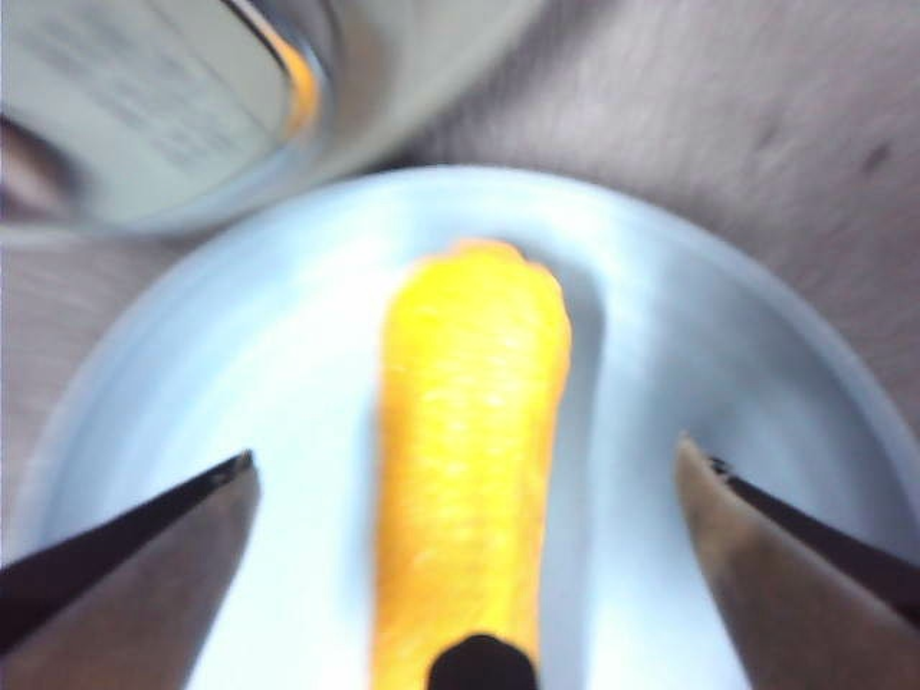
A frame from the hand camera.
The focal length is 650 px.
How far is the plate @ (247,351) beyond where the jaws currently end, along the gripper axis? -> About 3.9 cm
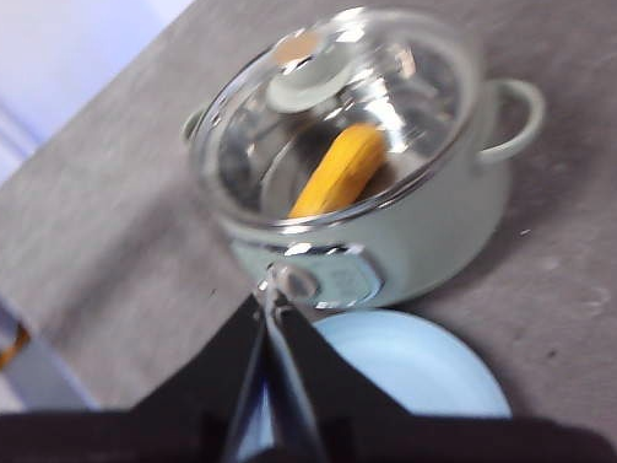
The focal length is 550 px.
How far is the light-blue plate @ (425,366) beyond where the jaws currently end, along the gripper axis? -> About 22.1 cm
